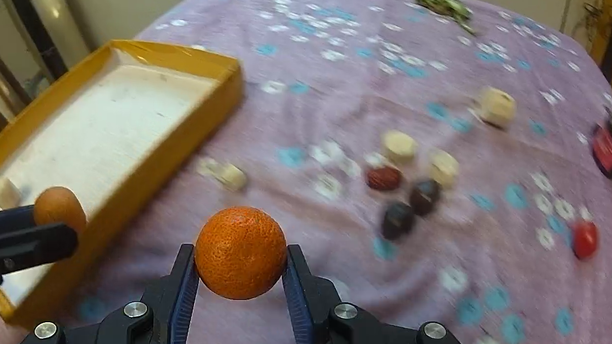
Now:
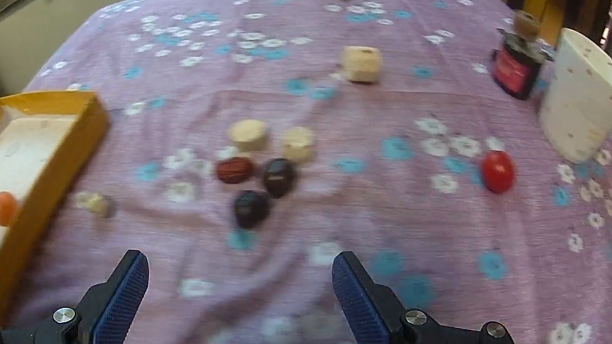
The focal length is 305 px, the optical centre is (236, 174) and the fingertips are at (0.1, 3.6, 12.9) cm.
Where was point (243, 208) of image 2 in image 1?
[396, 219]
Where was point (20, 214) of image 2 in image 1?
[138, 167]
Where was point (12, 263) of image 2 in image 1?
[116, 218]
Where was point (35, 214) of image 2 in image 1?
[153, 171]
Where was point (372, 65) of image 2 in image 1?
[508, 112]
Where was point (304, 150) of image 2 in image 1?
[451, 177]
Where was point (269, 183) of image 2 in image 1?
[417, 200]
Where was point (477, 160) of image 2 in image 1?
[571, 225]
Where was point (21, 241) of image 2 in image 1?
[130, 197]
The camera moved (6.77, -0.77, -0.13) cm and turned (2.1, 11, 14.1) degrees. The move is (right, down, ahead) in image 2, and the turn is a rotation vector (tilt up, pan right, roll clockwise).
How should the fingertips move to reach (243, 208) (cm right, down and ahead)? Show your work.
Same point in image 1: (396, 219)
Lens distortion: too large to triangulate
Estimated depth ≈ 19.1 cm
Right of the camera = (x - centre x) × depth / focal length = (243 - 236) × 19.1 / 305 = 0.4 cm
Down from the camera = (y - centre y) × depth / focal length = (208 - 174) × 19.1 / 305 = 2.1 cm
Offset = (right, down, depth) - fingertips = (0.4, 2.1, 19.1) - (0.1, 3.6, 12.9) = (0.3, -1.5, 6.2) cm
Between the fingers? no
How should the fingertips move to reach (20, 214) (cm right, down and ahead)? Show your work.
Same point in image 1: (138, 167)
Lens distortion: too large to triangulate
Estimated depth ≈ 20.4 cm
Right of the camera ≈ -18.0 cm
Down from the camera ≈ 3.4 cm
Offset = (right, down, depth) - fingertips = (-18.0, 3.4, 20.4) - (0.1, 3.6, 12.9) = (-18.1, -0.2, 7.5) cm
Between the fingers? no
